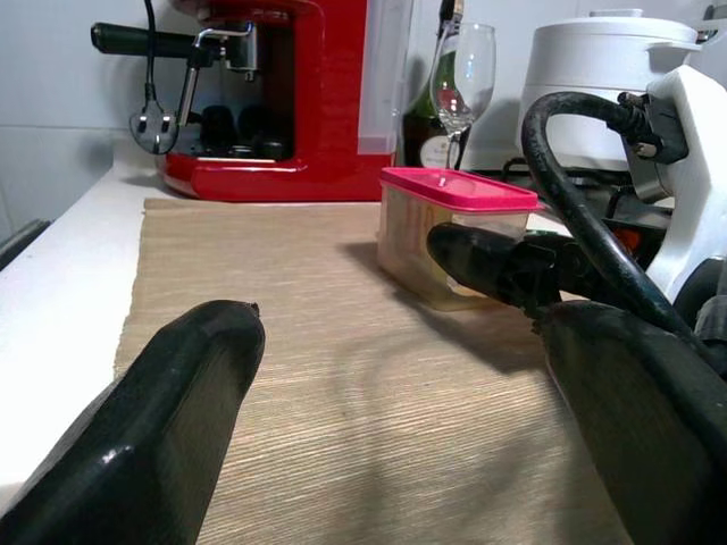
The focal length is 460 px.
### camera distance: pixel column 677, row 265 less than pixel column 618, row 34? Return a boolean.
true

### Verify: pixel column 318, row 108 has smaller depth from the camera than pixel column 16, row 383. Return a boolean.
false

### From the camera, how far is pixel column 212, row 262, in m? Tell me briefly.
Looks like 0.302 m.

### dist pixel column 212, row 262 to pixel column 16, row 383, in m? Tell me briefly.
I'd say 0.142 m.

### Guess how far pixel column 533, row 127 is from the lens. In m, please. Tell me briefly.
Maybe 0.121 m.

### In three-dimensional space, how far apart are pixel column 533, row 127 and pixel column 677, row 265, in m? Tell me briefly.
Straight line: 0.073 m.

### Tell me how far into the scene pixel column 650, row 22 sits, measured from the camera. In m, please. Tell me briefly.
About 0.518 m.

